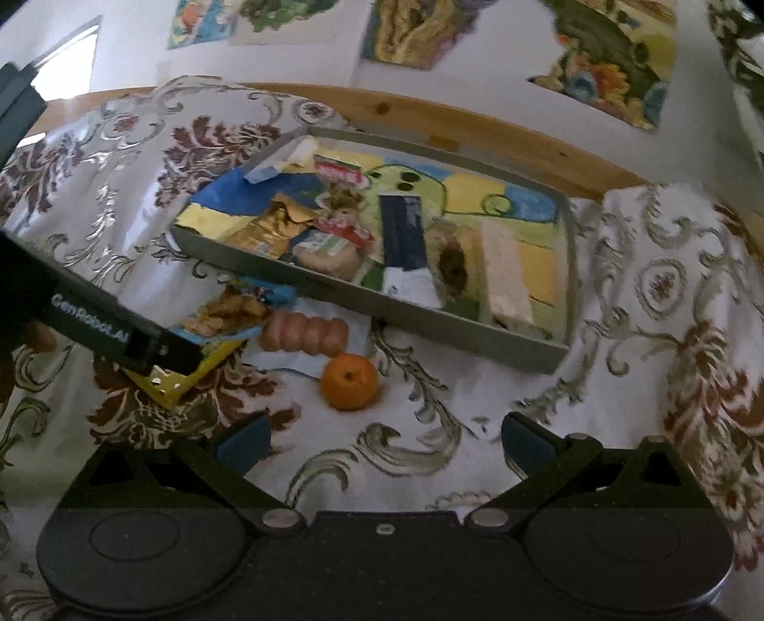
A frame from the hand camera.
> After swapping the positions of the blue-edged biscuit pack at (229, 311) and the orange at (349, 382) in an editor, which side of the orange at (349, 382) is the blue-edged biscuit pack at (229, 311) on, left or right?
right
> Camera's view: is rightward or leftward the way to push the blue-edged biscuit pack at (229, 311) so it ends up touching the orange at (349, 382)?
rightward
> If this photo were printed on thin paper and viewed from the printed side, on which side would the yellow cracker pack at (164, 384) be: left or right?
left
